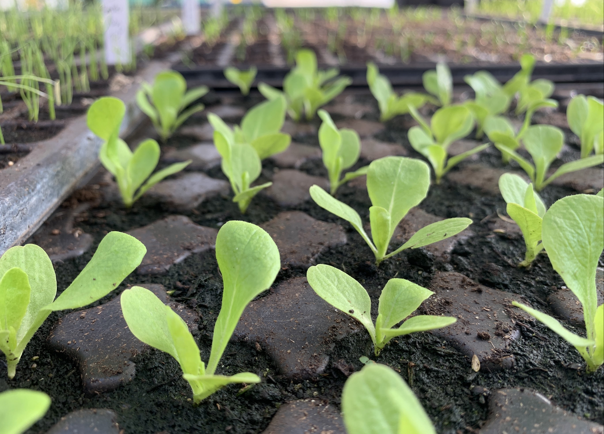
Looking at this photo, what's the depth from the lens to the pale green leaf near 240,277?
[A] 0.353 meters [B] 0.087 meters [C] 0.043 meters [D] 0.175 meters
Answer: [D]
